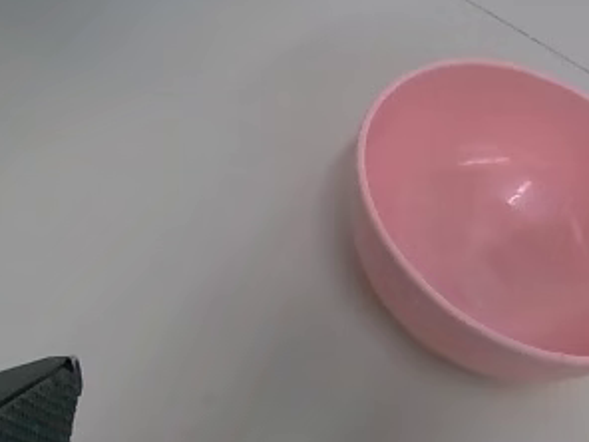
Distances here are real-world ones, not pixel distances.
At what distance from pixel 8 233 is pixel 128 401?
0.247 ft

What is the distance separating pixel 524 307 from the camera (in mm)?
311

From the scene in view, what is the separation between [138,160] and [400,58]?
14.9 centimetres

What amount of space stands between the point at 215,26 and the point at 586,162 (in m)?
0.174

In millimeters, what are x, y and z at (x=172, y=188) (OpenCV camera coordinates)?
(-47, -12, 307)

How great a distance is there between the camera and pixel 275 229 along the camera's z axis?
308 millimetres

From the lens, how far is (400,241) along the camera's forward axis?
314 mm

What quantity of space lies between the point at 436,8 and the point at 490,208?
13.6 centimetres

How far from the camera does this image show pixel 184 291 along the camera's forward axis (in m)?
0.282

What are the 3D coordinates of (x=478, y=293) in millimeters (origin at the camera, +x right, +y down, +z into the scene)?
(73, 29, 312)

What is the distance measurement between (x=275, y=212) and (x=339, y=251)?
30 mm

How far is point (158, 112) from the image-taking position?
328mm

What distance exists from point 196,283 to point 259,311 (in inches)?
0.99

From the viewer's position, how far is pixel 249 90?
0.349 metres

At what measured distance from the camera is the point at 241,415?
25.9 cm

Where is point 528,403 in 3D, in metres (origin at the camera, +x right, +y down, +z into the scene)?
(0.087, 0.068, 0.291)

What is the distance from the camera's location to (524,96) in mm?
333

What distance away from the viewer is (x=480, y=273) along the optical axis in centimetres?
31.8
